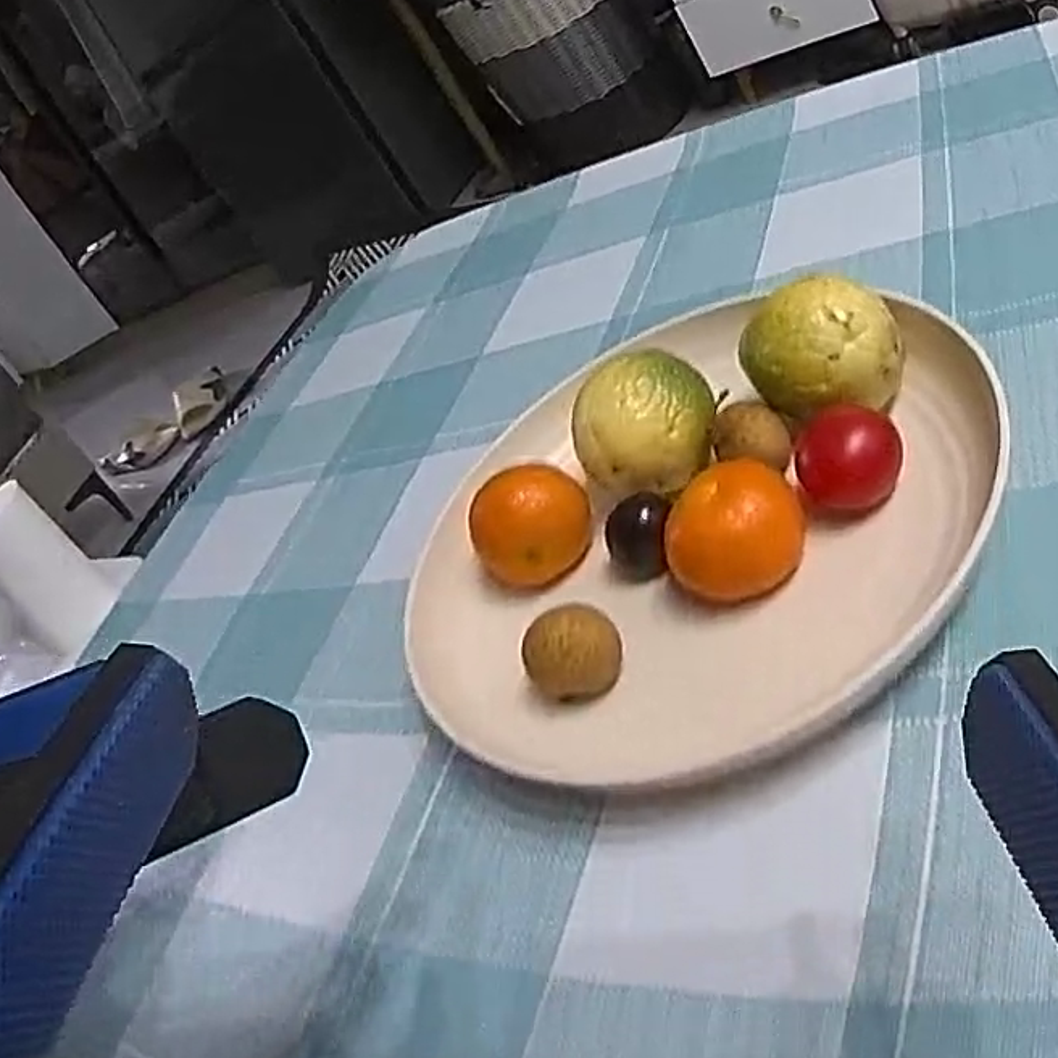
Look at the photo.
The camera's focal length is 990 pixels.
Q: To tow the red tomato @ (852, 447) further from the centre of the photo, which side of it should the rope be tied to, left or right?
A: right
Q: Between saying the red tomato @ (852, 447) is on the photo's right and saying it is on the photo's left, which is the mistake, the second or the first?
A: the second
